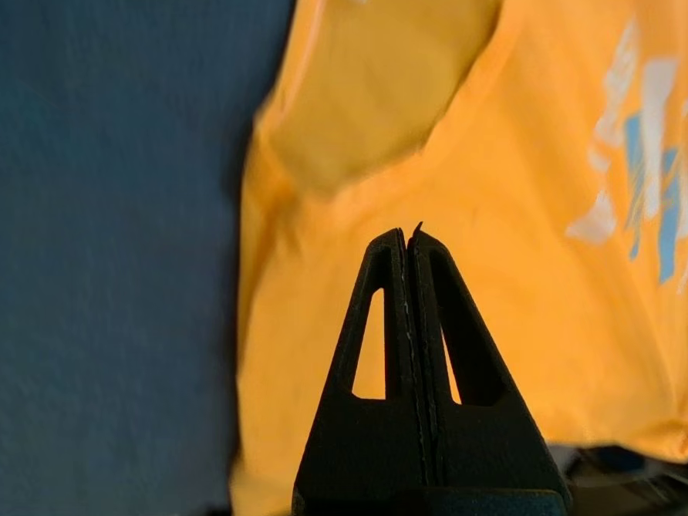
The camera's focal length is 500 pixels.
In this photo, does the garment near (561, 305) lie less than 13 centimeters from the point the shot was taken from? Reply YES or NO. NO
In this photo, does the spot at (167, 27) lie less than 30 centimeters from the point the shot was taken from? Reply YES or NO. YES
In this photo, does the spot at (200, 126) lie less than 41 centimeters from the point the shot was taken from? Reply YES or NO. YES
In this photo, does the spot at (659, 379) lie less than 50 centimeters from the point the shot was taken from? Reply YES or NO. YES
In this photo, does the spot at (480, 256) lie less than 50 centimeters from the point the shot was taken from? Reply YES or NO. YES
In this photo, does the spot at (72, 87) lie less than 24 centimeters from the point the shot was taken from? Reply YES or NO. YES
